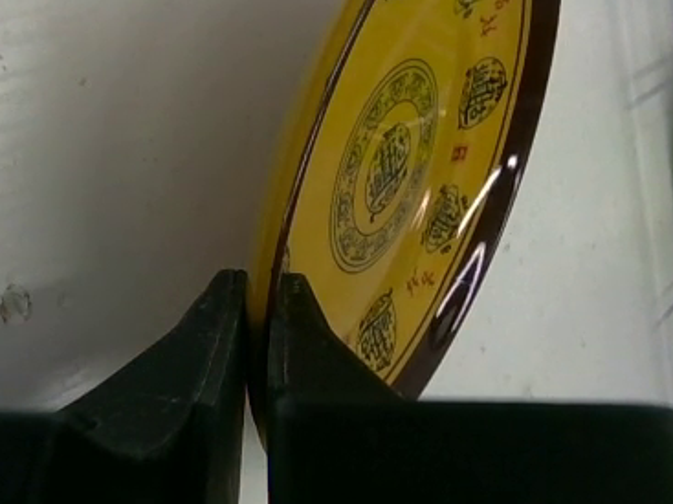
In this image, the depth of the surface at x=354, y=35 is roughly 11.7 centimetres.
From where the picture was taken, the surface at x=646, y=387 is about 35.6 centimetres away.
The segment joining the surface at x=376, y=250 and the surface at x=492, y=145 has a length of 5.5 centimetres.
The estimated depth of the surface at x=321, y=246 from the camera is 16.7 centimetres.
